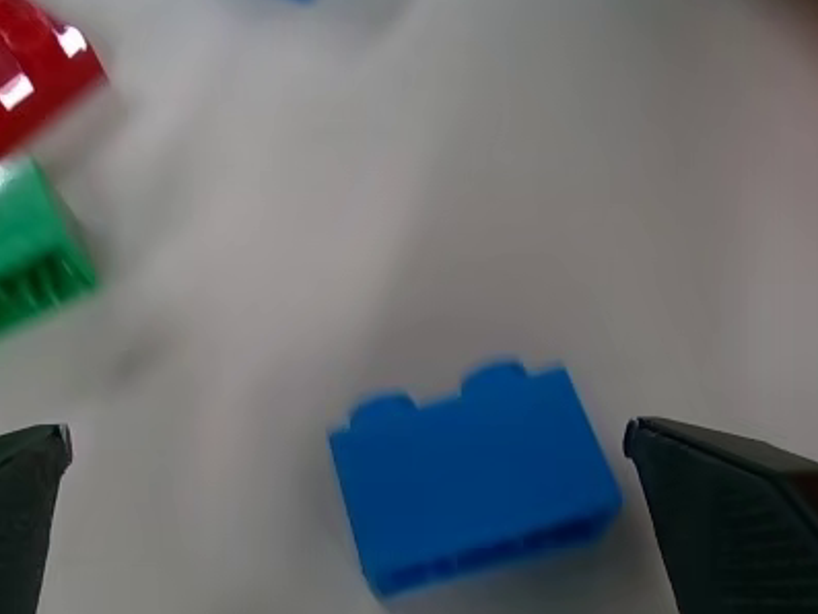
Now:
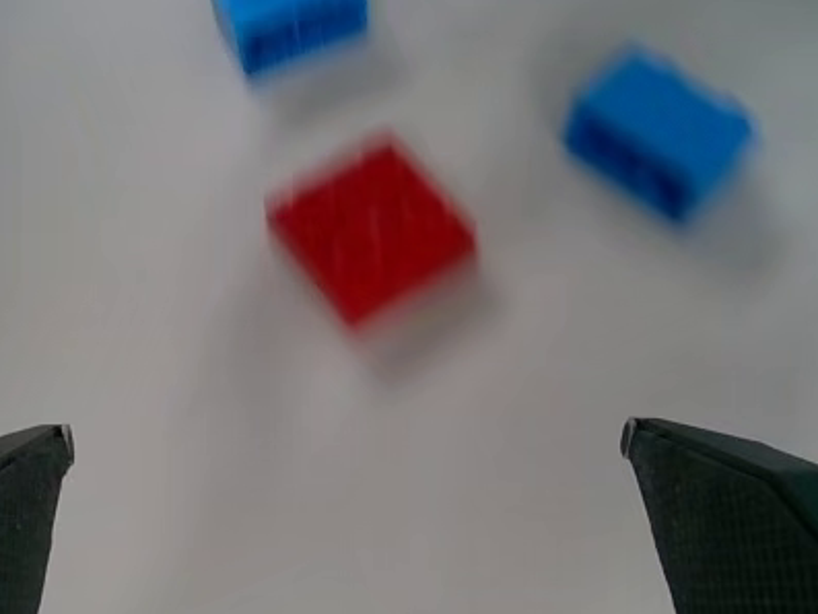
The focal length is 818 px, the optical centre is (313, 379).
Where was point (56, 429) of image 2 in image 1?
on the gripper
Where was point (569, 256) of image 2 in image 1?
[203, 50]
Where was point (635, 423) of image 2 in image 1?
on the gripper
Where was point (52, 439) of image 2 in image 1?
on the gripper
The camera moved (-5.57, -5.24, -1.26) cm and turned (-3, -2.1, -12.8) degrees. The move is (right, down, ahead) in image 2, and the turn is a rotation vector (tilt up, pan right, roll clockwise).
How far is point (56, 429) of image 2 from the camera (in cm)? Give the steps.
In image 1: it moves with the camera, so can't triangulate
Depth by eye: about 10.3 cm
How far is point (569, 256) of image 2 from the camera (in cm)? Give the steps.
In image 1: (203, 50)
Lens distortion: small
With the camera's turn undone = (203, 50) rotated by (3, 2.1, 12.8) degrees = (313, -13)
Disparity in y = -13 - 256 = -269 px
Pixels from centre = -13 - 379 = -392 px
Depth = (focal length * move down - pixels from centre * move ahead) / disparity = (818 * (-5.24) - (-392) * (-1.26)) / (-269) = (-4286.32 - 493.92) / (-269) = -4780.24 / (-269) = 17.8 cm
